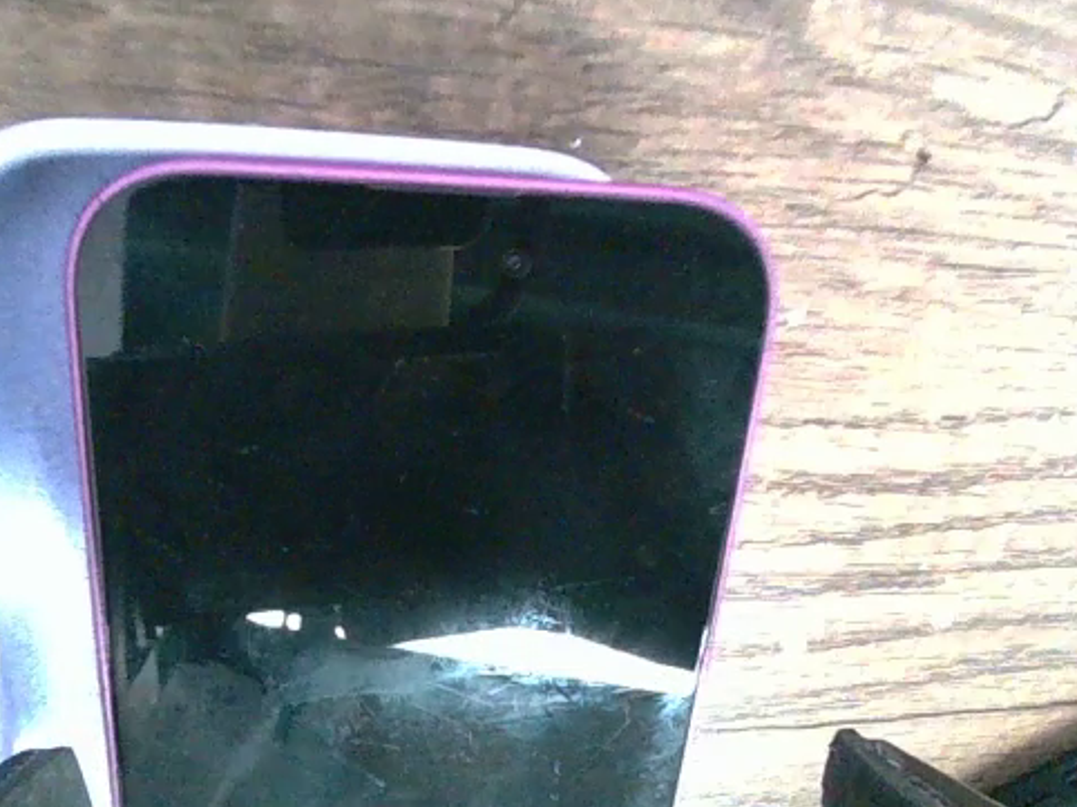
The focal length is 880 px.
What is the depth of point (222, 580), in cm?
8.9
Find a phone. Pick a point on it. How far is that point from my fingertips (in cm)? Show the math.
Where the fingertips would meet: at (454, 796), depth: about 9.5 cm
Phone: at (412, 425), depth: about 8.7 cm
Forward = object depth - fingertip depth = 8.7 - 9.5 = -0.8 cm
Right of the fingertips: about -0.4 cm
Down from the fingertips: about -4.0 cm
Total distance = sqrt(forward^2 + right^2 + down^2) = sqrt((-0.8)^2 + (-0.4)^2 + (-4.0)^2) = 4.1 cm
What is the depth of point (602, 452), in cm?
9.3
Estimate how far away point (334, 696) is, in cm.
9.7
